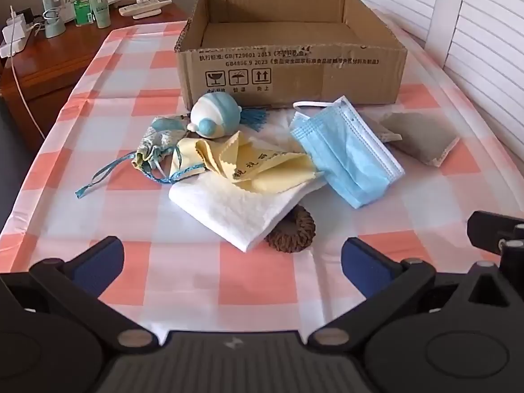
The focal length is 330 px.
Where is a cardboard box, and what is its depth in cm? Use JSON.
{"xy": [265, 46], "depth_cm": 32.1}
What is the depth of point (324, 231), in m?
0.258
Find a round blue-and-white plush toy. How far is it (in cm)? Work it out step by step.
Position in the image: (215, 111)
Edge pixels: (191, 109), (239, 121)
Apparent span = √((239 - 191)² + (121 - 109)²) = 49 px
Physical span ≈ 4.9 cm
Distance = focal length × physical span / apparent span = 330 × 4.9 / 49 = 33.0 cm
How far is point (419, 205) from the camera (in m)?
0.270
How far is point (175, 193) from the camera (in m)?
0.285
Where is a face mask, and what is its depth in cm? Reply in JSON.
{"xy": [360, 168], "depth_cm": 26.4}
